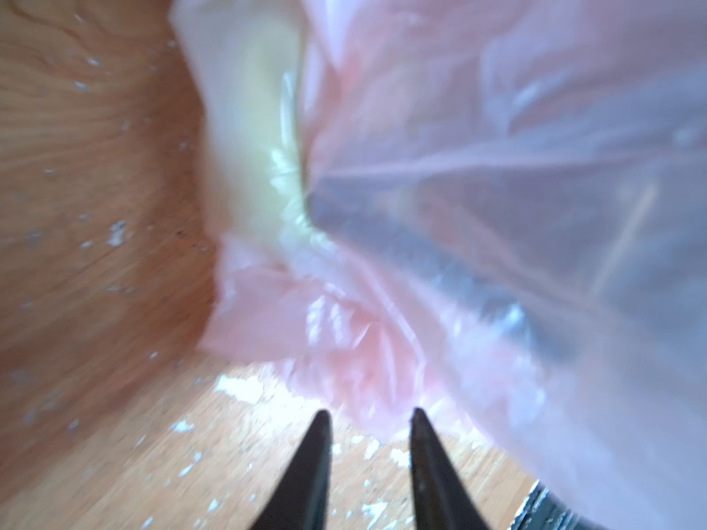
**depth check: pixel <336, 460> vs pixel <251, 352>, which is farther**
Pixel <336, 460>.

**For this image, determine the depth of pixel <56, 494>. Measure in m.**
0.113 m.

**Pick the nearer of pixel <125, 386> and pixel <283, 498>.**
Pixel <283, 498>.

**Distance of pixel <210, 253> from the lens (m)?**
0.124 m.

**From this vantage point, how far off is pixel <57, 260> (m)?**
0.105 m.

**How far is pixel <336, 460> away from pixel <283, 498> (m)?**
0.107 m.

